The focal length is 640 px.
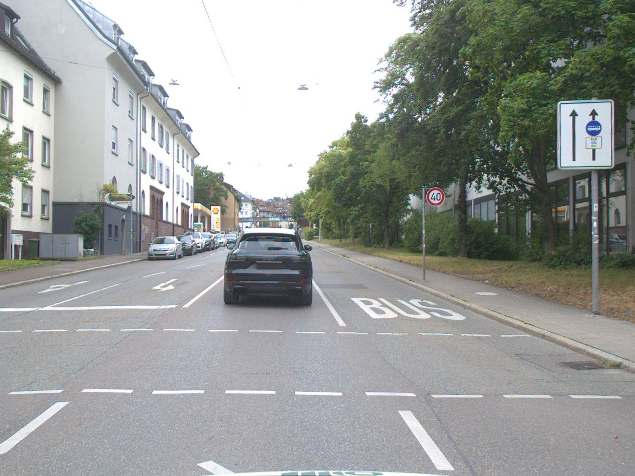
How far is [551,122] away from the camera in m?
13.8

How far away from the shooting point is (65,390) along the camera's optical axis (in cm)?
639

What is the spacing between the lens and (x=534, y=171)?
27883 mm

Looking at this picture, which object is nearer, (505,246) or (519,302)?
(519,302)

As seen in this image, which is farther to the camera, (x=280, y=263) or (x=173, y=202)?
(x=173, y=202)

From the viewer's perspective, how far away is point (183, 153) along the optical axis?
6947 centimetres

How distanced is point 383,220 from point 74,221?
21.5m

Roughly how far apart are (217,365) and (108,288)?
1207 cm

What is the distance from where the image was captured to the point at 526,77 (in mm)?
14174

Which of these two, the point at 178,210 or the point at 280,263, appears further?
the point at 178,210

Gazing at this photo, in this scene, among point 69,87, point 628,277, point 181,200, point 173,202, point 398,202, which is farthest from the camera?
point 181,200

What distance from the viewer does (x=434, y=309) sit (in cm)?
1443

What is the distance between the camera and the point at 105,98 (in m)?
38.3

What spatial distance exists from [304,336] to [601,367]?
4.22m

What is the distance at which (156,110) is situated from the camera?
173 ft

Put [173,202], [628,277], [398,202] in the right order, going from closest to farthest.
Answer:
[628,277], [398,202], [173,202]

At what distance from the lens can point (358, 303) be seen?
15240mm

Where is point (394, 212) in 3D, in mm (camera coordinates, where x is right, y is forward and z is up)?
(6068, 50507, 1898)

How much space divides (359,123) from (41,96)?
20.3 metres

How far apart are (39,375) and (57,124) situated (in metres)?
34.3

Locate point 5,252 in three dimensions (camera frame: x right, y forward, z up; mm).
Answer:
(-15570, 31582, -699)

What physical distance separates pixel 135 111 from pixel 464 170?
30.2m

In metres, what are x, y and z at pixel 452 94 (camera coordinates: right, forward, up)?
(5.35, 25.54, 5.44)
